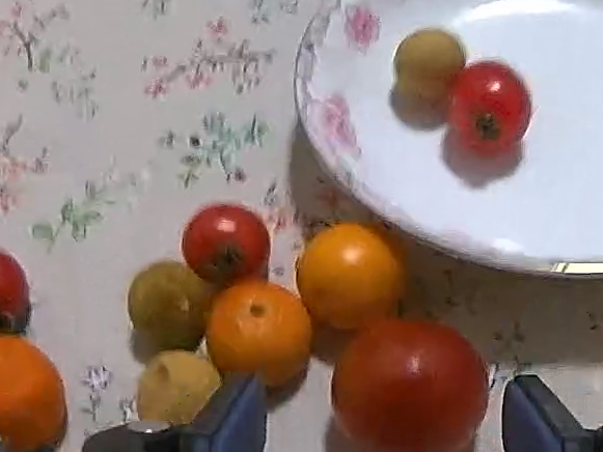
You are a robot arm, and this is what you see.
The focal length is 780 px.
Query: If this photo were cut into a left photo and a right photo, which one, right or left, would the large red tomato at (x=412, y=388) mostly fit into?
Result: right
Query: If the cherry tomato at (x=227, y=243) and the large red tomato at (x=412, y=388) traded places in a tray, with the cherry tomato at (x=227, y=243) moving to where the large red tomato at (x=412, y=388) is, which way in the image would the cherry tomato at (x=227, y=243) move, right or left?
Result: right
Query: If you pan a magnifier downward starting at the photo's top edge, which of the cherry tomato at (x=227, y=243) or the large red tomato at (x=412, y=388) does it pass over first?
Result: the cherry tomato
